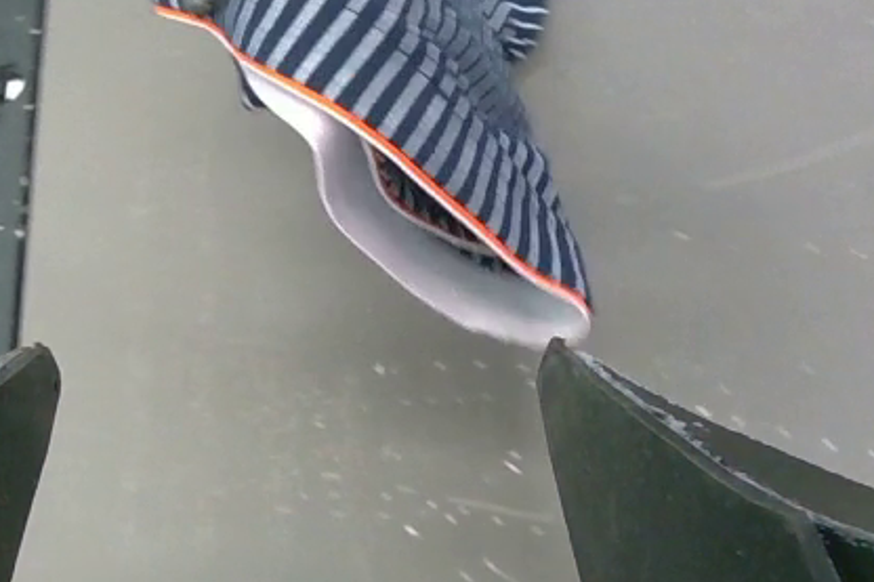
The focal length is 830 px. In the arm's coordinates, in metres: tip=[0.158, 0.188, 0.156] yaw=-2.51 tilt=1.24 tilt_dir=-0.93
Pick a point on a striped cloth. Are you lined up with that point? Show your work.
Striped cloth: at (375, 22)
Going straight down, the gripper lands at: (310, 470)
Gap right in the picture ≈ 0.015 m
Gap up in the picture ≈ 0.070 m
Picture right, in the arm's axes = (cos(yaw), sin(yaw)) = (cos(-2.51), sin(-2.51)) = (-0.807, -0.590)
Picture up, in the arm's axes = (-sin(yaw), cos(yaw)) = (0.590, -0.807)
Move = gap right × picture right + gap up × picture up = 0.015 × (-0.807, -0.590) + 0.070 × (0.590, -0.807) = (0.029, -0.065) m
Goal = tip + move = (0.158, 0.188) + (0.029, -0.065) = (0.187, 0.123) m
Distance to move = √(0.029² + (-0.065)²) = 0.071 m
Lined up (within 0.02 m)? 0.071 ≥ 0.02, so no
